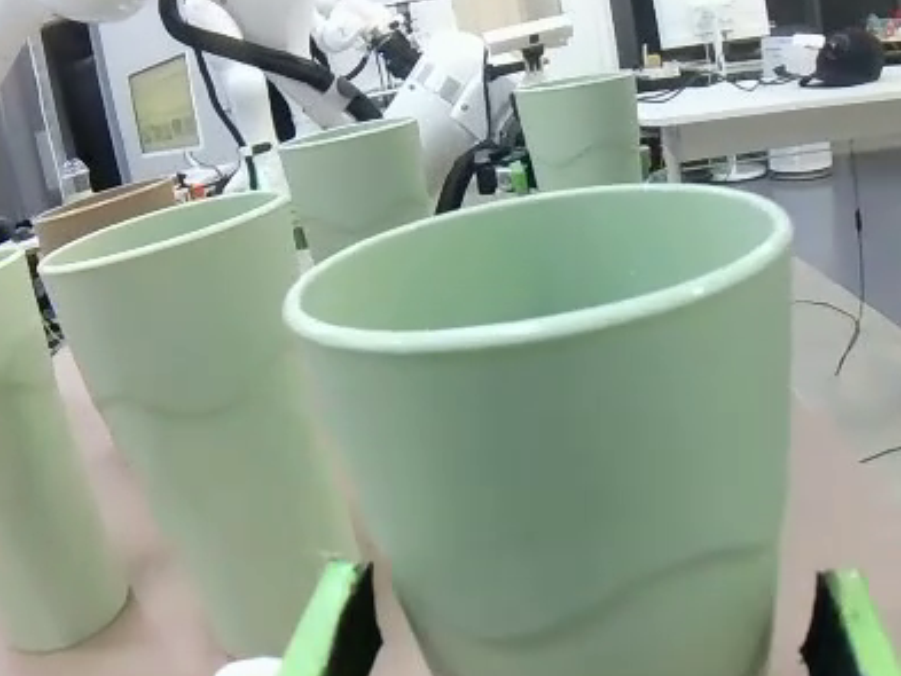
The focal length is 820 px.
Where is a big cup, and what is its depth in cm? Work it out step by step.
Position in the image: (581, 124)
Endpoints: (525, 138), (639, 126)
Apparent span = sqrt((639 - 525)^2 + (138 - 126)^2) = 115 px
True span: about 8.0 cm
Depth = focal length * true span / apparent span = 820 * 8.0 / 115 = 57.0 cm
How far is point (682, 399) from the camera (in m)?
0.09
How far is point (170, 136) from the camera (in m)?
3.00
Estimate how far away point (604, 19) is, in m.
5.83
